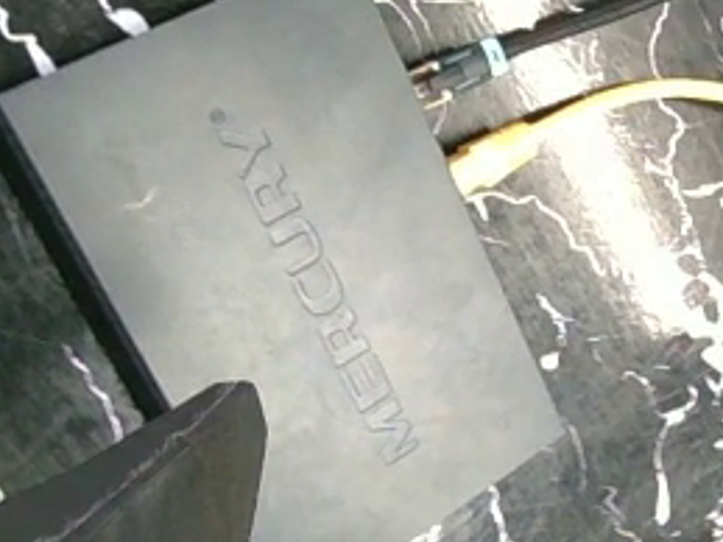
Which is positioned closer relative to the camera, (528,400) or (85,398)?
(85,398)

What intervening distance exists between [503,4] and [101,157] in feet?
0.451

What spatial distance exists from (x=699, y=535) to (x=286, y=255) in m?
0.199

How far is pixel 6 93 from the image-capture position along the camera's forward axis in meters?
0.267

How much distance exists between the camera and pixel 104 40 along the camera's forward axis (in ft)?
0.982

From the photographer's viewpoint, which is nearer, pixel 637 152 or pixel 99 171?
pixel 99 171

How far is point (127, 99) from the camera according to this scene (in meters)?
0.278

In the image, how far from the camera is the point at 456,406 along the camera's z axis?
31.9cm

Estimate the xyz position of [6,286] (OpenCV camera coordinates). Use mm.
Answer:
(-90, 4, 296)

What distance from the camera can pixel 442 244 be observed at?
1.024ft

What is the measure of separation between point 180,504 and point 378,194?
0.194m

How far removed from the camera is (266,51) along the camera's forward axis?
0.290 meters

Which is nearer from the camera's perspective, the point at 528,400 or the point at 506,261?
the point at 528,400

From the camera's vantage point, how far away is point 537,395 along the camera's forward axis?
0.329m

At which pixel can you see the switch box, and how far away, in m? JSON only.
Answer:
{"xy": [280, 280], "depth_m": 0.296}

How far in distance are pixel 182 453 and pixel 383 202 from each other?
0.191 meters

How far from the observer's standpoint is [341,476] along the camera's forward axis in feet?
1.007

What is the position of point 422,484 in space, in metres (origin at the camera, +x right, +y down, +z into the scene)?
(0.018, 0.062, 0.316)
